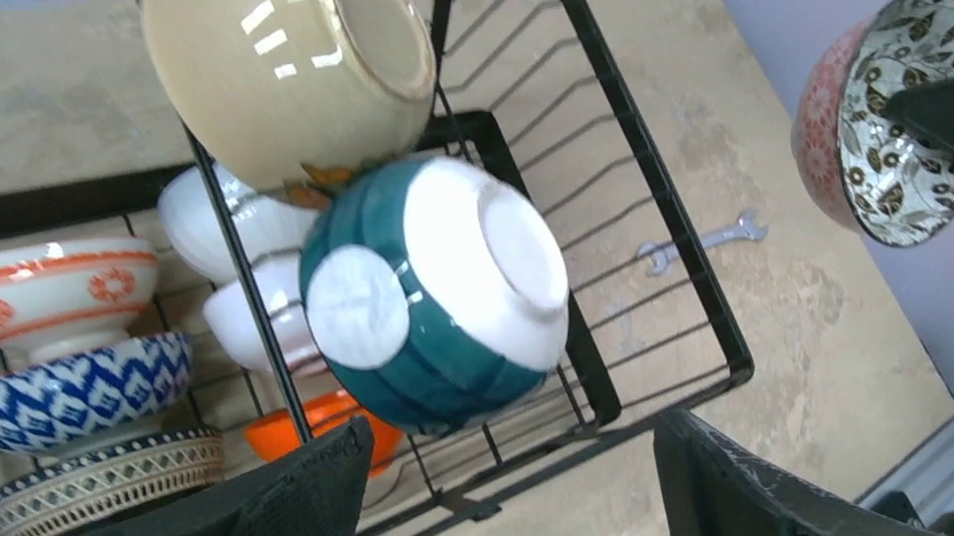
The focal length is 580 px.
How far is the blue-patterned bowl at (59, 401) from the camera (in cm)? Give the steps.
Physical span ≈ 4.5 cm
Opposite edges: (74, 354), (98, 432)
Apparent span = √((98 - 74)² + (432 - 354)²) = 82 px
Distance = focal length × physical span / apparent span = 580 × 4.5 / 82 = 31.8 cm
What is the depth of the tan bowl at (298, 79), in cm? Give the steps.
Physical span ≈ 9.5 cm
Opposite edges: (169, 96), (432, 96)
Apparent span = 432 - 169 = 263 px
Distance = focal length × physical span / apparent span = 580 × 9.5 / 263 = 21.0 cm
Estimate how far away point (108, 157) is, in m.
0.437
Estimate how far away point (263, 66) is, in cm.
19.8
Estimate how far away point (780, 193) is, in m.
0.662
